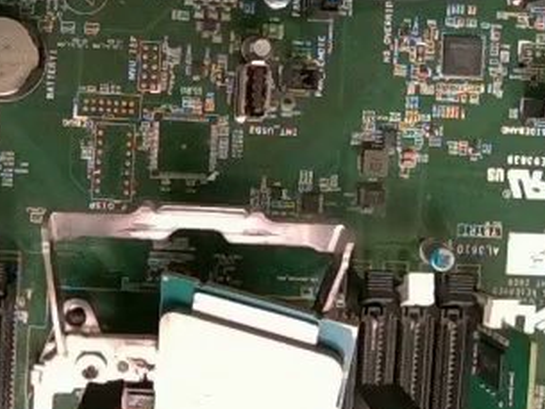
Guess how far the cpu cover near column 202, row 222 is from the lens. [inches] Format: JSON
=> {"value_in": 7.3}
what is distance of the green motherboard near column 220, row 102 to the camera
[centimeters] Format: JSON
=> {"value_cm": 18.6}
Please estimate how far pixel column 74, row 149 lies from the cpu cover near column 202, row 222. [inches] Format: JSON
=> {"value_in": 1.5}
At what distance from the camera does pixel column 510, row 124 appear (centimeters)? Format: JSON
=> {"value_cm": 19.9}
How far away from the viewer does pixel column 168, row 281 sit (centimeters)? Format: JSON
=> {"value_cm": 16.4}
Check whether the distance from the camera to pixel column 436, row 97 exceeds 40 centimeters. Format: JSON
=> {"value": false}
